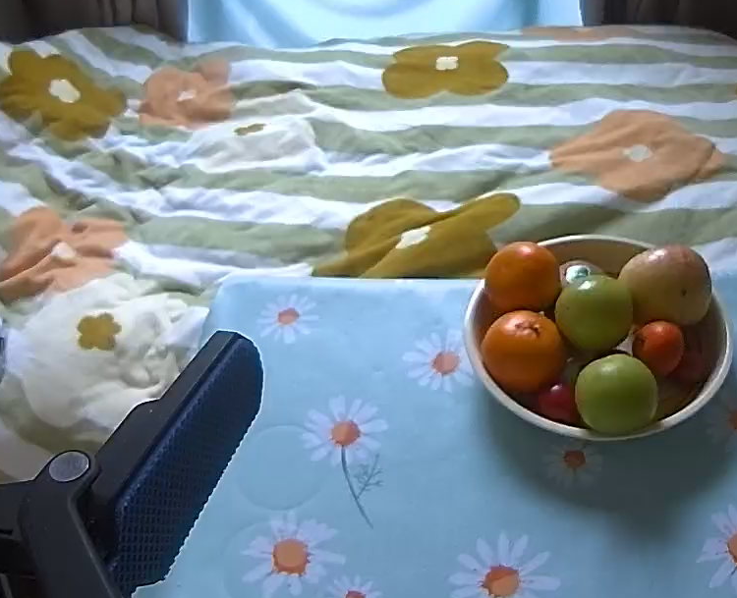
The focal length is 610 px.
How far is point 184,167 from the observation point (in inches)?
42.22

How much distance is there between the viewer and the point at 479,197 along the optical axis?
0.89 m

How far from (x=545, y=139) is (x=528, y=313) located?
25.57 inches

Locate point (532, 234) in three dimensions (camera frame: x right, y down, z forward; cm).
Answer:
(21.8, -8.6, 78.8)

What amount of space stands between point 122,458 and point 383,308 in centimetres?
43.3

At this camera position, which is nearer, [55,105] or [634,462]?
[634,462]

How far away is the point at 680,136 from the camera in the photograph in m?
0.90

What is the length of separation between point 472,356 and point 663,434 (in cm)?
14.5

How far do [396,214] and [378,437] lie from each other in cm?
51.4

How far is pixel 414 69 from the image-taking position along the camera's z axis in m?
1.17

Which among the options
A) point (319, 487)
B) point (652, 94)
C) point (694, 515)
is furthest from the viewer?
point (652, 94)

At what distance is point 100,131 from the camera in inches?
44.96

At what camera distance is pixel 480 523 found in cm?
36.6

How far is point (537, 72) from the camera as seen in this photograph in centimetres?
111.0

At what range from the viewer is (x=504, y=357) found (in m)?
0.40

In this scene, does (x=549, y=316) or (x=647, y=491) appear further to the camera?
(x=549, y=316)

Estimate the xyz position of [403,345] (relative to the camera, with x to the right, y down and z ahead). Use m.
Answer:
(0.027, 0.037, 0.483)
